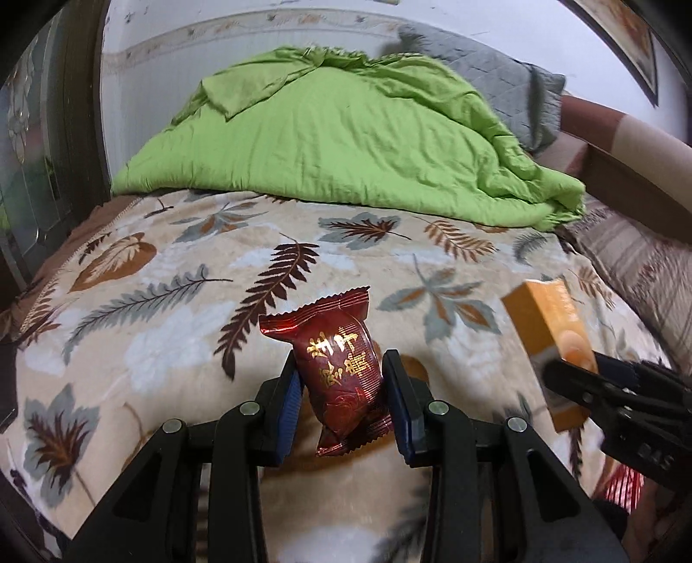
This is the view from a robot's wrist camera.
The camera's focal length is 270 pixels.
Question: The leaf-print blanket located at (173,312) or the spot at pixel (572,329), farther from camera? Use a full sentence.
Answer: Comparing the leaf-print blanket located at (173,312) with the spot at pixel (572,329), the object at greater depth is the leaf-print blanket located at (173,312).

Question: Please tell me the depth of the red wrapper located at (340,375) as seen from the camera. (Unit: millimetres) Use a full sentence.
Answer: The distance between the lens and the red wrapper located at (340,375) is 97 millimetres.

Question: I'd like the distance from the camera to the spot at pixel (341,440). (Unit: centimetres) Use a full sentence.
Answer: Relative to the camera, the spot at pixel (341,440) sits at a depth of 9.8 centimetres.

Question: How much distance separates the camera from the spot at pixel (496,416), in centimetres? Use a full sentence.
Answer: Measured from the camera, the spot at pixel (496,416) is 19.2 centimetres away.

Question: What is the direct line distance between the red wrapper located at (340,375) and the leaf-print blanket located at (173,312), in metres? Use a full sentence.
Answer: The red wrapper located at (340,375) and the leaf-print blanket located at (173,312) sit about 0.240 metres from each other.

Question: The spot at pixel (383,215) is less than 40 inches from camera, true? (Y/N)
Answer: Y.

